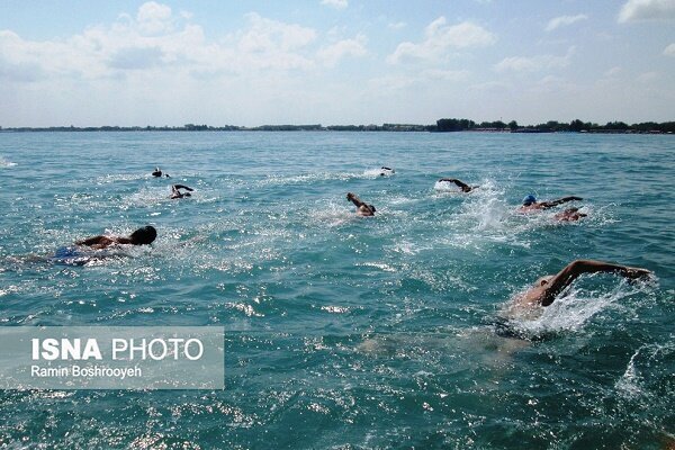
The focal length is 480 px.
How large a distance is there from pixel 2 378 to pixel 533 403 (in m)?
7.40

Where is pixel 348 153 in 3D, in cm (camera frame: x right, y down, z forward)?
(153, -1024, 6950)

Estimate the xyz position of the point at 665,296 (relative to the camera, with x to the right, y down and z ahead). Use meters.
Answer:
(6.96, 1.52, 10.28)

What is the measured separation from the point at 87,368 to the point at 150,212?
45.6 feet

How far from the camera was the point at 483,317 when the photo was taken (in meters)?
9.17

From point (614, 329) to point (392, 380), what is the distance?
15.1 feet

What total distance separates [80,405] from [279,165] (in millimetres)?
40826

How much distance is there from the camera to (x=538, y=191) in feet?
88.5

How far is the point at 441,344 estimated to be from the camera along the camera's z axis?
8.06 meters

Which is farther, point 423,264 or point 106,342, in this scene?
point 423,264

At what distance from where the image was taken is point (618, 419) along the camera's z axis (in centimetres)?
612

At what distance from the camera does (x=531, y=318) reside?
8852 mm

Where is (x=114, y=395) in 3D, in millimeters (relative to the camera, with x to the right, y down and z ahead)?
(-3036, 2317, 6590)

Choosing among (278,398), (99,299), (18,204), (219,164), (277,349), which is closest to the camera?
(278,398)

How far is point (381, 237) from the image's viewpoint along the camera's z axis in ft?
50.8

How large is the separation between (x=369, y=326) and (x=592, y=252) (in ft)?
27.6

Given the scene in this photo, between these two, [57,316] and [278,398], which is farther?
[57,316]

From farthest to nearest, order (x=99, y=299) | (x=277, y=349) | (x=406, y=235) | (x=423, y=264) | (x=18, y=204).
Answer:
(x=18, y=204)
(x=406, y=235)
(x=423, y=264)
(x=99, y=299)
(x=277, y=349)

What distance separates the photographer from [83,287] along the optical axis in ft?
35.1

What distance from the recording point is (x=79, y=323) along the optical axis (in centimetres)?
881

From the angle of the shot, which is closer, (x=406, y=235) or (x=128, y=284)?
(x=128, y=284)

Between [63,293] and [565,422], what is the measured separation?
31.9 ft

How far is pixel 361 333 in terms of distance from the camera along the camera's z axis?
851 centimetres
